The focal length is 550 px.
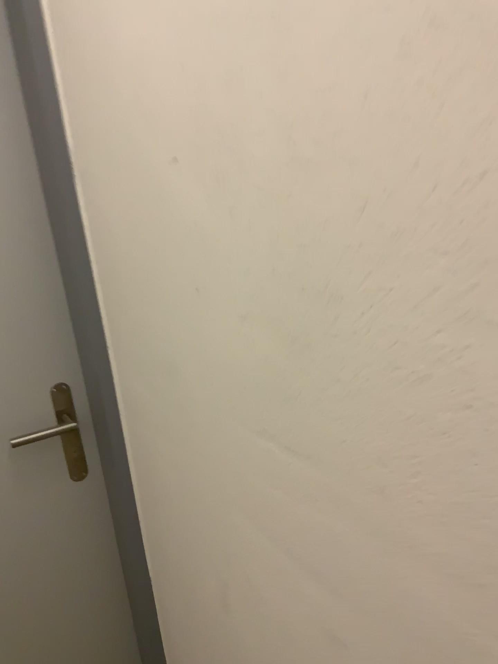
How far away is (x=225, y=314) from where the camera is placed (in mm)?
649

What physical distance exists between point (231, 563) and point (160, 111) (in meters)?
0.64

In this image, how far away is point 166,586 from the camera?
3.82ft

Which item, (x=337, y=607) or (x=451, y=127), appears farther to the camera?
(x=337, y=607)

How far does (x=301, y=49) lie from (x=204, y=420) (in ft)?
1.66

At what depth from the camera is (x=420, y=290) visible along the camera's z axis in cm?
40

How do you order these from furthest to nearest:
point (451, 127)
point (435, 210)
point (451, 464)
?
point (451, 464)
point (435, 210)
point (451, 127)

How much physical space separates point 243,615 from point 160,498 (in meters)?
0.28

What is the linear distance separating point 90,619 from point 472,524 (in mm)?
1181

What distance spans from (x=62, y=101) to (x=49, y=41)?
99 millimetres

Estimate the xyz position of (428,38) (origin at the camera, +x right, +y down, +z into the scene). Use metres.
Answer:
(0.11, -0.18, 0.34)

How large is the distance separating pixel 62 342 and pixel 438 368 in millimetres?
920

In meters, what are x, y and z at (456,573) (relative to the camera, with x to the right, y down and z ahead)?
(0.16, 0.20, 0.43)

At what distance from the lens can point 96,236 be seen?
0.98 m

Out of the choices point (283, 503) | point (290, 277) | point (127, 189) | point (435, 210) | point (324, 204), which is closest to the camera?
point (435, 210)

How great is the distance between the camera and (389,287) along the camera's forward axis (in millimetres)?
421

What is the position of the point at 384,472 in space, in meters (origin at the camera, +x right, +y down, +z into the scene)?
(0.12, 0.13, 0.48)

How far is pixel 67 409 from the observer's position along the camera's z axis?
3.88 ft

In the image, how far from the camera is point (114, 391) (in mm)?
1091

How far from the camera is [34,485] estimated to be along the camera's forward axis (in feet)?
3.84

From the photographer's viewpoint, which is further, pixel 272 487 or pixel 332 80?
pixel 272 487

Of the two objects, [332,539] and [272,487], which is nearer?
[332,539]

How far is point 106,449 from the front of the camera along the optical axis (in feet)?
3.80
